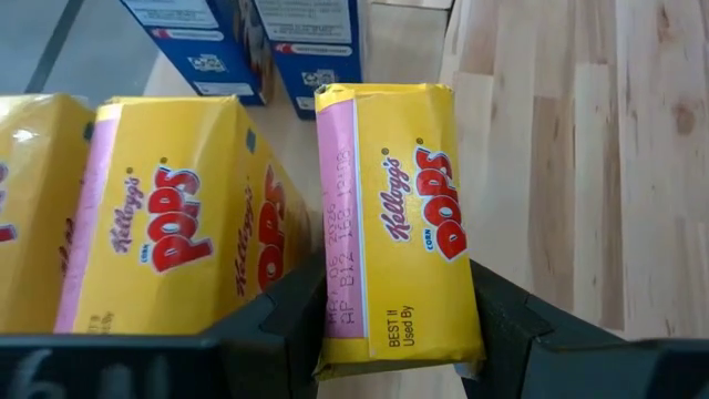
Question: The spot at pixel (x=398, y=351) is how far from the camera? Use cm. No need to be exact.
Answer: Around 7 cm

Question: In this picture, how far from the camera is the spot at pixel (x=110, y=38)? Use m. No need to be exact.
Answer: Around 1.55 m

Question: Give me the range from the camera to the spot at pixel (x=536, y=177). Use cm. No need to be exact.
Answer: Around 36 cm

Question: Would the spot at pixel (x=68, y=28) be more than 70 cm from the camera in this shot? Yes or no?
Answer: Yes

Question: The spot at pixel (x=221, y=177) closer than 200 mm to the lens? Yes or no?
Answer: Yes

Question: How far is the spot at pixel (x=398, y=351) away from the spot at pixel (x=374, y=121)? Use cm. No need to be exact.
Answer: Around 5 cm

